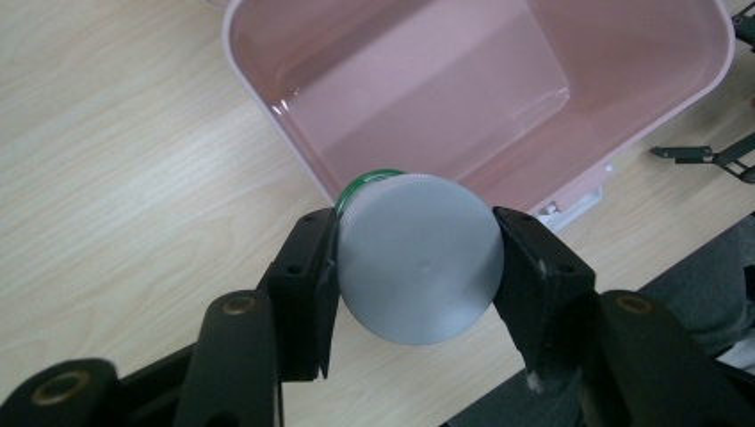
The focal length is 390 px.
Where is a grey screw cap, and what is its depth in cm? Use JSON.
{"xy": [419, 258], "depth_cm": 8.6}
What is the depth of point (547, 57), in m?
0.31
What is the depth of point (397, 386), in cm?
33.6
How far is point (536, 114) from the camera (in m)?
0.32
